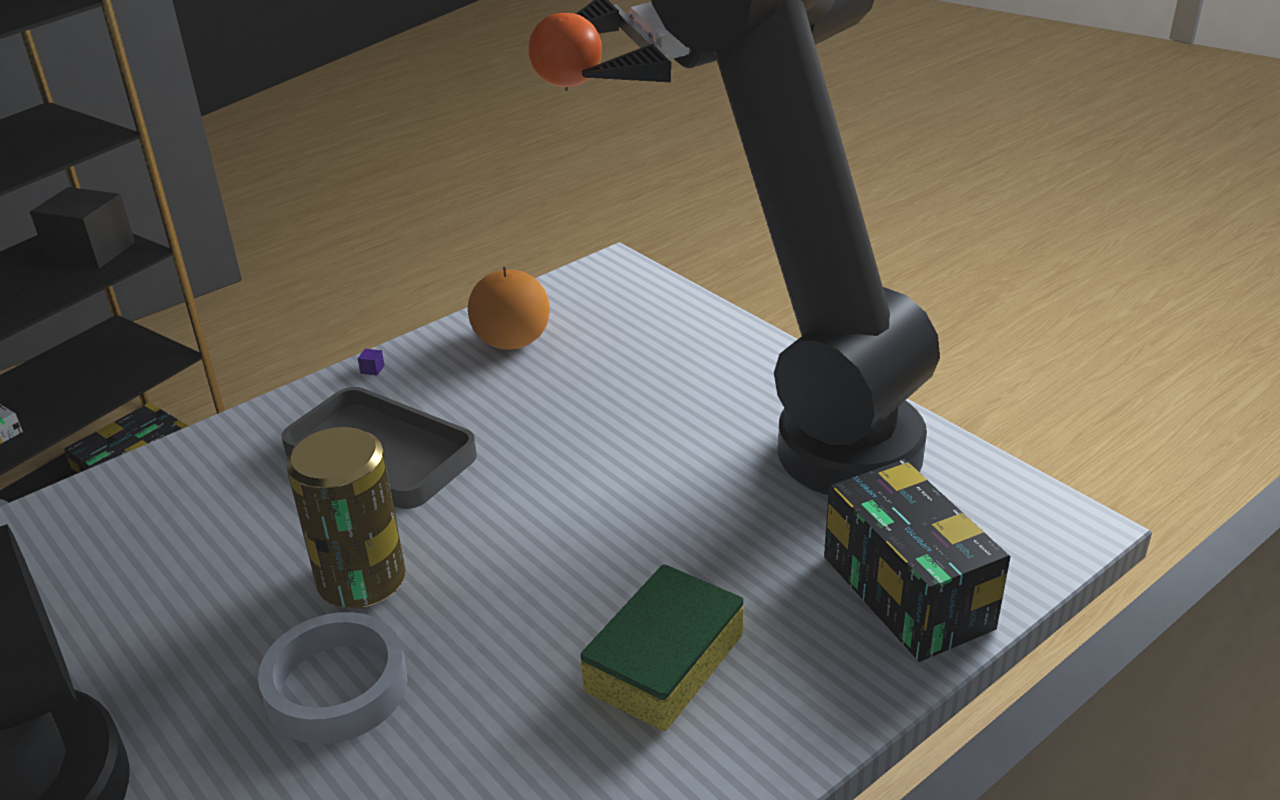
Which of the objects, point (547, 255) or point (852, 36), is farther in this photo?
point (852, 36)

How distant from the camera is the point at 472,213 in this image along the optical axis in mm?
3008

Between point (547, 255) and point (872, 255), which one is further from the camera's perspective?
point (547, 255)

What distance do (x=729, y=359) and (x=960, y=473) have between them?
0.250 m

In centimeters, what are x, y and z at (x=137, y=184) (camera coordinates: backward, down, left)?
(-251.9, -43.7, 102.0)

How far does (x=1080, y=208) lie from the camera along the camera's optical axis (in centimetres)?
293.0

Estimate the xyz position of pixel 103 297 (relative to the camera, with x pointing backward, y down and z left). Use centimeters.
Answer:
(-257.5, -21.3, 111.3)

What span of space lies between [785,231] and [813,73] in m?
0.114

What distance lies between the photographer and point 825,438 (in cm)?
97.2

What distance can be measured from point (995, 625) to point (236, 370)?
193.8cm

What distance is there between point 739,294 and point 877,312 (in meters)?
1.724

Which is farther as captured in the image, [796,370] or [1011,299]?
[1011,299]

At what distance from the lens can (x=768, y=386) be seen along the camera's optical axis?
1.120m

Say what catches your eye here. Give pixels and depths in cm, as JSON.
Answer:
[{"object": "sponge", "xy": [662, 646], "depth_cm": 81.7}, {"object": "box", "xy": [915, 559], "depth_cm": 82.8}]

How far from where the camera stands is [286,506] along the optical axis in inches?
39.51

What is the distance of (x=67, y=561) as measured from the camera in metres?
0.958

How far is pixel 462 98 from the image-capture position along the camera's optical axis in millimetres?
3611

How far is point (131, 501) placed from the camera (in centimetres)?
101.5
